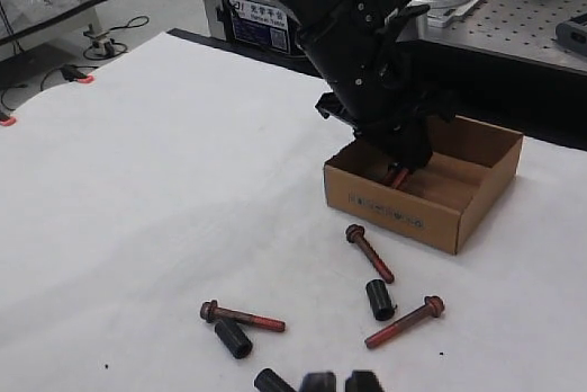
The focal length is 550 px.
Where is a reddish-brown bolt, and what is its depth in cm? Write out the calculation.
Position in the image: (434, 306)
Edge pixels: (372, 348), (441, 300)
Span in the image = √((441 − 372)² + (348 − 300)²) = 84 px
Actual span ≈ 6.9 cm
Depth = focal length × actual span ÷ span in the image = 550 × 6.9 ÷ 84 = 45.2 cm
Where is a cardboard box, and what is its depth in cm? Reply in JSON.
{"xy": [432, 203], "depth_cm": 48.9}
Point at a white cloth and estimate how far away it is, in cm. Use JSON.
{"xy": [148, 192], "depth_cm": 60.5}
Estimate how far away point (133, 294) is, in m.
0.502
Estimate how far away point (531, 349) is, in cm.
43.1
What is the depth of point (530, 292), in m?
0.471
